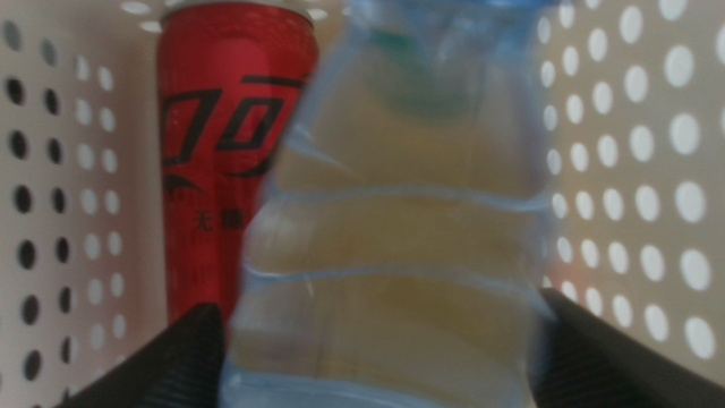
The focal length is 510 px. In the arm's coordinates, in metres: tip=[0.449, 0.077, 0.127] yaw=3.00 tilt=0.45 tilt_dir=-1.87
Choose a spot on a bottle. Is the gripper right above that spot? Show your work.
Bottle: pixel (385, 261)
Spot straight below the gripper: (365, 310)
Gap right in the picture ≈ 0.009 m
Gap up in the picture ≈ 0.015 m
Picture right, in the arm's axes = (cos(yaw), sin(yaw)) = (cos(3.00), sin(3.00)) = (-0.990, 0.141)
Picture up, in the arm's axes = (-sin(yaw), cos(yaw)) = (-0.141, -0.990)
Move = gap right × picture right + gap up × picture up = 0.009 × (-0.990, 0.141) + 0.015 × (-0.141, -0.990) = (-0.011, -0.014) m
Target = tip + move = (0.449, 0.077) + (-0.011, -0.014) = (0.438, 0.063) m
Length of the move = √((-0.011)² + (-0.014)²) = 0.018 m
Lined up (within 0.02 m)? 0.018 < 0.02, so yes
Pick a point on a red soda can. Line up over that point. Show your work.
Red soda can: pixel (227, 147)
Spot straight below the gripper: (365, 310)
Gap right in the picture ≈ -0.048 m
Gap up in the picture ≈ 0.059 m
Picture right, in the arm's axes = (cos(yaw), sin(yaw)) = (cos(3.00), sin(3.00)) = (-0.990, 0.141)
Picture up, in the arm's axes = (-sin(yaw), cos(yaw)) = (-0.141, -0.990)
Move = gap right × picture right + gap up × picture up = -0.048 × (-0.990, 0.141) + 0.059 × (-0.141, -0.990) = (0.039, -0.065) m
Target = tip + move = (0.449, 0.077) + (0.039, -0.065) = (0.488, 0.012) m
Length of the move = √(0.039² + (-0.065)²) = 0.076 m
Lined up to begin with (within 0.02 m)? 0.076 ≥ 0.02, so no
